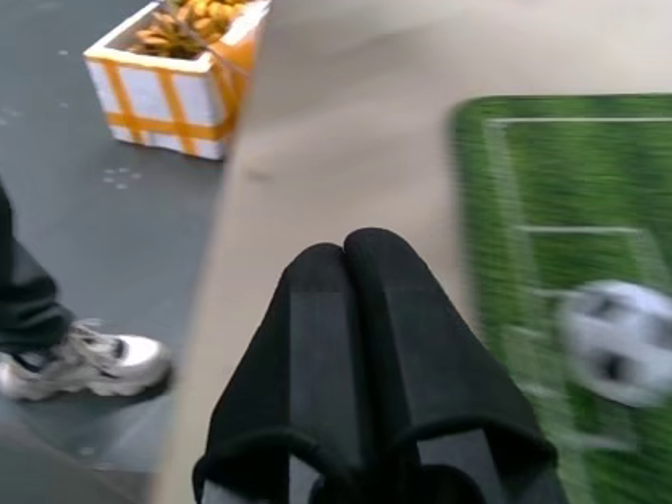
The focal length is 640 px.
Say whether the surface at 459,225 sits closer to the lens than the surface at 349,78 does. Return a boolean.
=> true
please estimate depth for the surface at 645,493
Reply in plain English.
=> The distance from the camera to the surface at 645,493 is 0.118 meters.
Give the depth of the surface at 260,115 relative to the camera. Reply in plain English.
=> The surface at 260,115 sits 0.205 meters from the camera.
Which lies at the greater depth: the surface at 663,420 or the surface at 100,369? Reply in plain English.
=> Looking at the surface at 663,420 and the surface at 100,369, the one further back is the surface at 100,369.
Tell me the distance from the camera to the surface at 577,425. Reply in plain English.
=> From the lens, the surface at 577,425 is about 0.128 meters away.
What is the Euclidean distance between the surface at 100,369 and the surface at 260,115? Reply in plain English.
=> The 3D distance between the surface at 100,369 and the surface at 260,115 comes to 1.008 meters.
